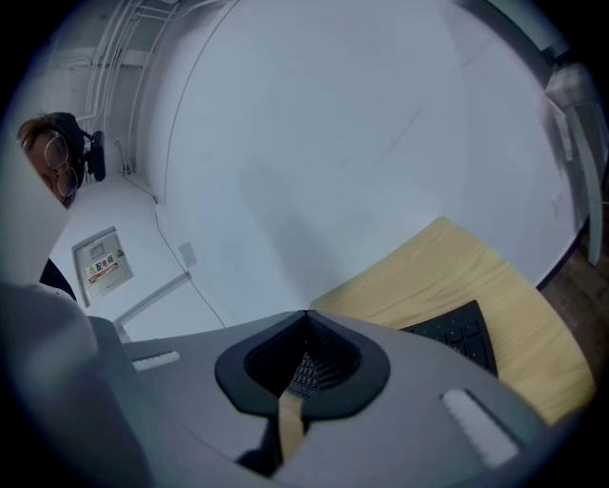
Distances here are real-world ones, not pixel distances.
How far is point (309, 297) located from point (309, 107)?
27.57 inches

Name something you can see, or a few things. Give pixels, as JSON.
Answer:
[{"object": "keyboard", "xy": [456, 333]}]

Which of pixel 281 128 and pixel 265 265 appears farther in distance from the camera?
pixel 265 265

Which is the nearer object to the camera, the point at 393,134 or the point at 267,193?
the point at 393,134

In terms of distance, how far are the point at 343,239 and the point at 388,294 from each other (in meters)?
0.219

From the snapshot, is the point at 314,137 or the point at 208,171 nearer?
the point at 314,137

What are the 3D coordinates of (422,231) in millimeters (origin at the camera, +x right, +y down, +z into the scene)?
(345, -31, 352)

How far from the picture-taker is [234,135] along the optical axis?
459 mm

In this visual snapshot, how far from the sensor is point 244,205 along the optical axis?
1.839ft

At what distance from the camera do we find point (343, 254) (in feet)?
1.581

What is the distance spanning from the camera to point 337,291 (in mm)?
525

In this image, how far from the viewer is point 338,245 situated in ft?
1.560

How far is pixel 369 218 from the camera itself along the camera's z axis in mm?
405

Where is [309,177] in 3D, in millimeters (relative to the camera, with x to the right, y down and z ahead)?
(14, -198, 424)

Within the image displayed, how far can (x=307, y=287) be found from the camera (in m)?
0.594

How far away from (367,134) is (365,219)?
9.39 inches

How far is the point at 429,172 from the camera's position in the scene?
286 millimetres

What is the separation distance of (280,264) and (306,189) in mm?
330
